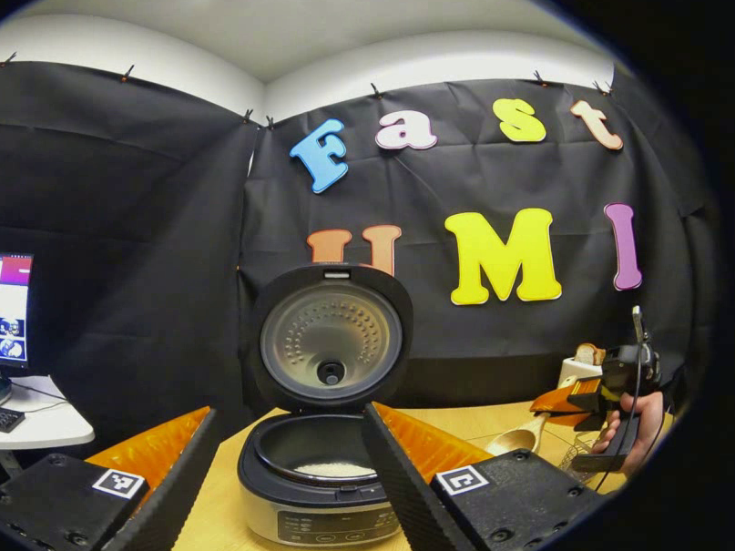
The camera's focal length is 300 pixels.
Prompt: Please report the distance between the lens and pixel x=175, y=453. In inches, please.
Response: Approximately 2.9 in.

Prompt: At what distance from the camera does pixel x=101, y=377 appear in inches?
Response: Approximately 20.2 in.

Prompt: For this image, is the camera closer to pixel x=533, y=226 or not, when compared with pixel x=312, y=331?
Response: No.

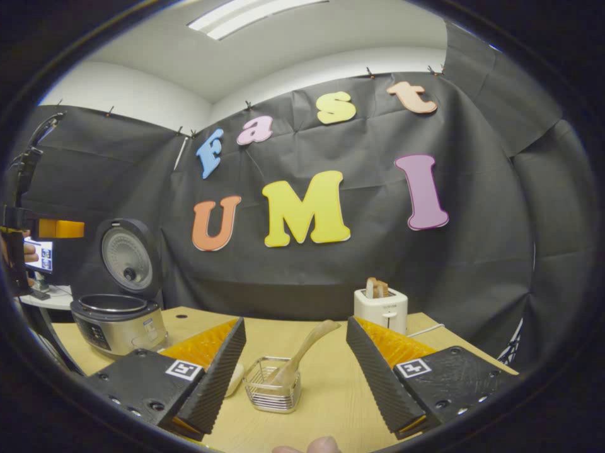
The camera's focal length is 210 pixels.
Prompt: Please report the distance between the lens and pixel x=456, y=301. In inches, please.
Response: Approximately 21.5 in.

Prompt: At what distance from the camera does pixel x=367, y=195 appear in inches?
Response: Approximately 27.7 in.

Prompt: For this image, is the camera closer to pixel x=144, y=365 or not, when compared with pixel x=382, y=244?
Response: Yes.

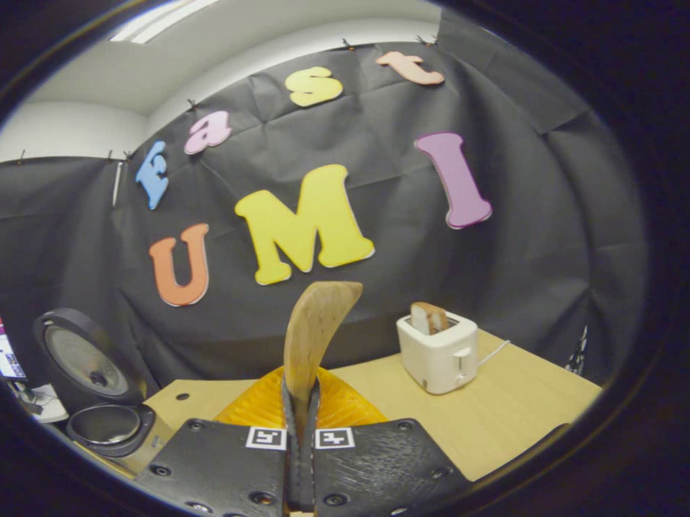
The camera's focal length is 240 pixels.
Prompt: Please report the distance between the lens and pixel x=343, y=108. In inches, please.
Response: Approximately 24.3 in.

Prompt: At what distance from the camera does pixel x=424, y=400 appear in inches?
Response: Approximately 16.2 in.

Prompt: For this image, is the camera closer to pixel x=257, y=317 or not, when compared with pixel x=476, y=220?
Response: No.

